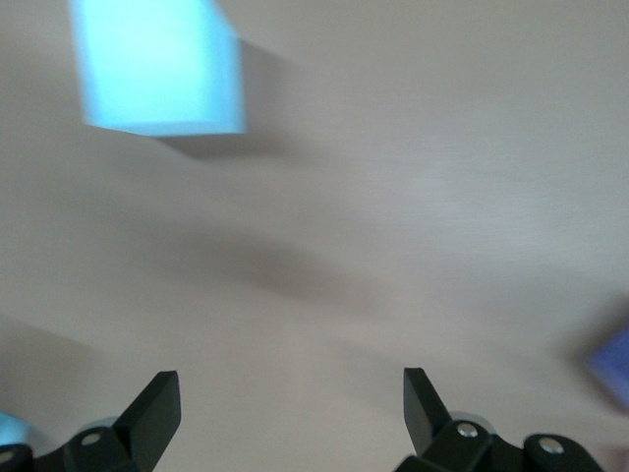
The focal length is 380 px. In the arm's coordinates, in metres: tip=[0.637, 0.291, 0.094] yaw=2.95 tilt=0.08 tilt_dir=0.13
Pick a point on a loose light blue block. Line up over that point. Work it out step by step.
Loose light blue block: pixel (157, 65)
Spot straight below the gripper: (309, 306)
Error right in the image ≈ -0.068 m
Error up in the image ≈ 0.140 m
Image right, in the arm's axes = (cos(yaw), sin(yaw)) = (cos(2.95), sin(2.95)) = (-0.982, 0.190)
Image up, in the arm's axes = (-sin(yaw), cos(yaw)) = (-0.190, -0.982)
Move = error right × image right + error up × image up = -0.068 × (-0.982, 0.190) + 0.140 × (-0.190, -0.982) = (0.040, -0.150) m
New position = tip + move = (0.637, 0.291) + (0.040, -0.150) = (0.677, 0.141) m
Distance to move = √(0.040² + (-0.150)²) = 0.155 m
Lined up to begin with (within 0.02 m)? 0.155 ≥ 0.02, so no
